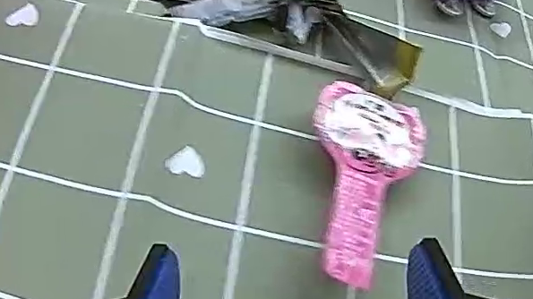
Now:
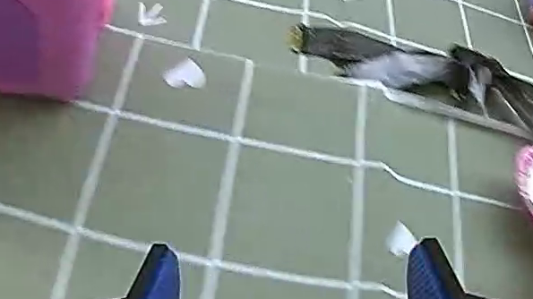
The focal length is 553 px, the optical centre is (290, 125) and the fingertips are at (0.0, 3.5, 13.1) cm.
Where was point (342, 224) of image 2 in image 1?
[127, 141]
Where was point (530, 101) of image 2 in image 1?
[363, 41]
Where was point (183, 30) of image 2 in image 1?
out of view
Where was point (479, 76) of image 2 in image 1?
[306, 15]
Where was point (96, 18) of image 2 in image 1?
out of view
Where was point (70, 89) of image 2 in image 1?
out of view
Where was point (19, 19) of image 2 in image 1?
out of view
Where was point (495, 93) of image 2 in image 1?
[334, 35]
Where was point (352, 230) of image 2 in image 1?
[134, 147]
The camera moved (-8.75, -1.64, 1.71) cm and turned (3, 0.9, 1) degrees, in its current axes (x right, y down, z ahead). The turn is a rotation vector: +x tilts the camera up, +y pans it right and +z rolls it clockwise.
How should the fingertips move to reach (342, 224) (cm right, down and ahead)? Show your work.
In image 1: (127, 141)
Lens distortion: small
Corrected for the turn = (127, 141) rotated by (-3, -0.9, -1) degrees = (118, 173)
Disparity in x = 118 - 342 = -224 px
Pixels from centre = 118 - 290 = -172 px
Depth = (focal length * move right - pixels from centre * move ahead) / disparity = (553 * (-8.75) - (-172) * 1.71) / (-224) = (-4838.75 - (-294.12)) / (-224) = -4544.63 / (-224) = 20.3 cm
Right of the camera = (x - centre x) * depth / focal length = (342 - 290) * 20.3 / 553 = 1.9 cm
Down from the camera = (y - centre y) * depth / focal length = (224 - 125) * 20.3 / 553 = 3.6 cm
Offset = (right, down, depth) - fingertips = (1.9, 3.6, 20.3) - (0.0, 3.5, 13.1) = (1.9, 0.1, 7.2) cm
Would closing now pinch that exact spot? no
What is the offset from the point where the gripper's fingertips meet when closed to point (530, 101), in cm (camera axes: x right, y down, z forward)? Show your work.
In image 1: (363, 41)
Lens distortion: too large to triangulate
Estimated depth ~ 25.1 cm
Right of the camera ~ 11.7 cm
Down from the camera ~ -1.2 cm
Offset = (right, down, depth) - fingertips = (11.7, -1.2, 25.1) - (0.0, 3.5, 13.1) = (11.7, -4.7, 12.0) cm
Would closing now pinch that exact spot? no
